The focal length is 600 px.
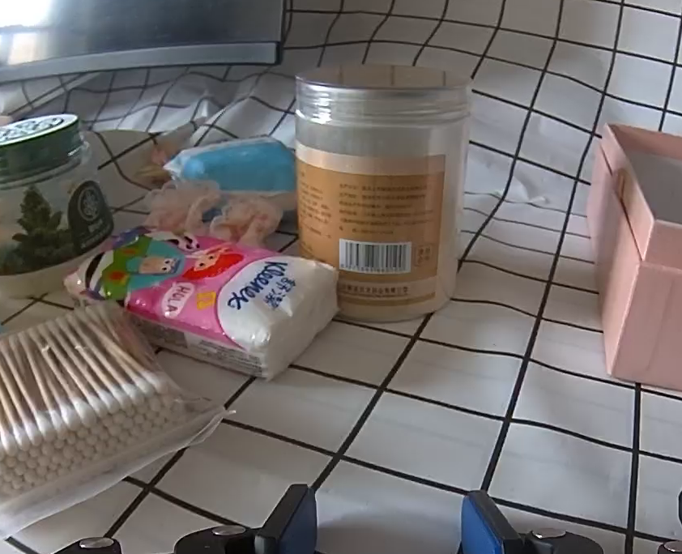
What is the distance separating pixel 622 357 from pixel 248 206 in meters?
0.186

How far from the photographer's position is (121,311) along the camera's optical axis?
225 millimetres

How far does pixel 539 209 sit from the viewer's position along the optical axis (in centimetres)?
38.5

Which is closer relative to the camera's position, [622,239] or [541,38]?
[622,239]

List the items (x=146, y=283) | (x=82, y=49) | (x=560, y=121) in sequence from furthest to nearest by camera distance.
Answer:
(x=82, y=49), (x=560, y=121), (x=146, y=283)

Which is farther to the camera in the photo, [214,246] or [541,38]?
[541,38]

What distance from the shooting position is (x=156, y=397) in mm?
176

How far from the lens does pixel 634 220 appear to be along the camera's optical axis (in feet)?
0.713

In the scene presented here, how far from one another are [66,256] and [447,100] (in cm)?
19.2

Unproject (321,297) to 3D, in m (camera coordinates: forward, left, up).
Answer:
(0.236, 0.008, -0.008)

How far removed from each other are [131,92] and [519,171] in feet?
1.252

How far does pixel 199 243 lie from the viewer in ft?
0.857

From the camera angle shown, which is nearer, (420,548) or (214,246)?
(420,548)

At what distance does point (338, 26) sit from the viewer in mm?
492

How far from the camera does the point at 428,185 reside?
0.233 metres

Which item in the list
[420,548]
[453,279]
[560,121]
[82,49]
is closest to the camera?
[420,548]

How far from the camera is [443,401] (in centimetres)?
20.7

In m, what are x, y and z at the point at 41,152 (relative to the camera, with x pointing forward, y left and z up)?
(0.262, 0.145, 0.064)

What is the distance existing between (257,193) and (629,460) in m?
0.221

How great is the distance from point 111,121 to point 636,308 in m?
0.501

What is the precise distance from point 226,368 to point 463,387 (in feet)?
0.294

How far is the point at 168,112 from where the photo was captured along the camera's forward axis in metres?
0.508

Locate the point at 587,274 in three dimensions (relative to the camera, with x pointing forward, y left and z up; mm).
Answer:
(302, -131, 4)
